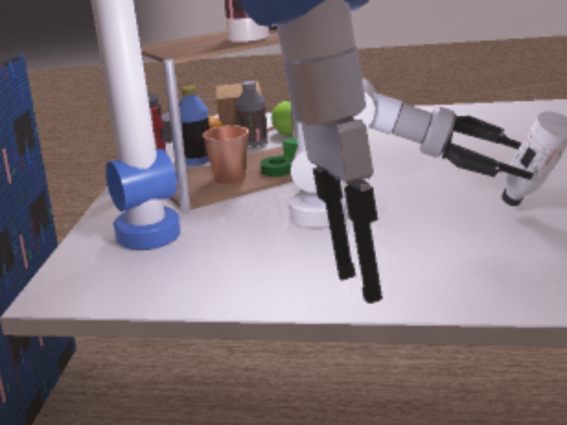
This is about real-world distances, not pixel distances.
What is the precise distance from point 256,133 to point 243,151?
0.728 feet

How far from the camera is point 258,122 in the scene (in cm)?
157.3

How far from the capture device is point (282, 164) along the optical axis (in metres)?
1.406

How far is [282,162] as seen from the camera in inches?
56.63

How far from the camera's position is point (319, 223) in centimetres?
119.3

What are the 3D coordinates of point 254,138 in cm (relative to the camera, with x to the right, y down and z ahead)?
(-6.2, -15.9, 158.4)

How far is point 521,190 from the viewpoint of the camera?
1.163m

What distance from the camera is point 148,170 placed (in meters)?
1.132

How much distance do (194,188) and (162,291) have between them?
369mm

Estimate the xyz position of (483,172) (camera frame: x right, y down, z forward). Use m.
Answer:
(0.290, -0.062, 1.124)

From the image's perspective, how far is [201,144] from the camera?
1.500 metres

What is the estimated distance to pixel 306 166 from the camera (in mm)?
1164
